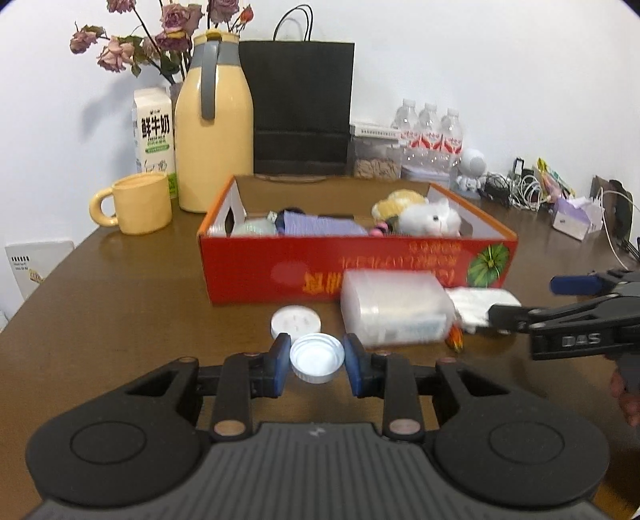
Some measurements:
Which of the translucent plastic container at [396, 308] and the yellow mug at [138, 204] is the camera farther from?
The yellow mug is the more distant one.
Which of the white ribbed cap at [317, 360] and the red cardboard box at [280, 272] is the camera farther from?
The red cardboard box is the more distant one.
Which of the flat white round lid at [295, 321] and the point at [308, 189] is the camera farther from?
The point at [308, 189] is the more distant one.
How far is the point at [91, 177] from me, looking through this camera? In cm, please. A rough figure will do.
It's roughly 63 centimeters from the lens.
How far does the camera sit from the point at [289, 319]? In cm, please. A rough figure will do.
Estimated at 24 centimeters.
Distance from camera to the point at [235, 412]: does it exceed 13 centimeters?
No.
